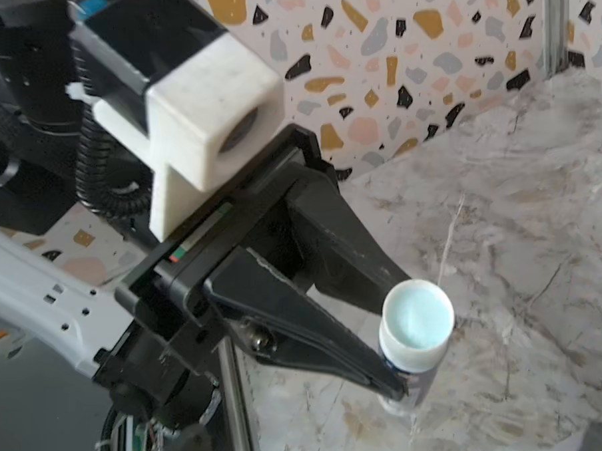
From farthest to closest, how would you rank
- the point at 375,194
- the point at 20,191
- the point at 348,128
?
the point at 348,128 → the point at 375,194 → the point at 20,191

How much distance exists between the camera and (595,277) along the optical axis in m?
0.470

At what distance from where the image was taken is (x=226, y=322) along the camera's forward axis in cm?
18.6

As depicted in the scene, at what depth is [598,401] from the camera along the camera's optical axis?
39.1cm

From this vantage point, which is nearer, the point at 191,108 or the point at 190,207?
the point at 191,108

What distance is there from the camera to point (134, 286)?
18.1 centimetres

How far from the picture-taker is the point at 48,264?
0.470m

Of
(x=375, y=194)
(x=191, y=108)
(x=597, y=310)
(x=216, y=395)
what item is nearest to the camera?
(x=191, y=108)

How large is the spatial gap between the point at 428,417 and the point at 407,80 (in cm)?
52.9

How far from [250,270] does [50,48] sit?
11.1 cm

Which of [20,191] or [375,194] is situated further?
[375,194]

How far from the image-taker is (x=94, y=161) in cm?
21.5

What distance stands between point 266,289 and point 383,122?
674mm

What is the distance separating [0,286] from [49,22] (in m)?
0.324

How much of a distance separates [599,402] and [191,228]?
1.356 feet

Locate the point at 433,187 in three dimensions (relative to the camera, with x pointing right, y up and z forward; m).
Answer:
(0.209, 0.056, 0.672)

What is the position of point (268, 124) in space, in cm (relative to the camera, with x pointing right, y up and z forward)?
(-0.8, 2.9, 13.8)

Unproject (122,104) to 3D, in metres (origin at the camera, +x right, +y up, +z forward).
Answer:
(-0.046, 0.031, 0.131)

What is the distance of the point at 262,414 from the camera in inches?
21.07

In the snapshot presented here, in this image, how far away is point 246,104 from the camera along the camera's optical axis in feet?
0.403

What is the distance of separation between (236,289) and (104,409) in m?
0.531

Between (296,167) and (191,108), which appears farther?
(296,167)

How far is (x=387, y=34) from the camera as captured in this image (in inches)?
28.04
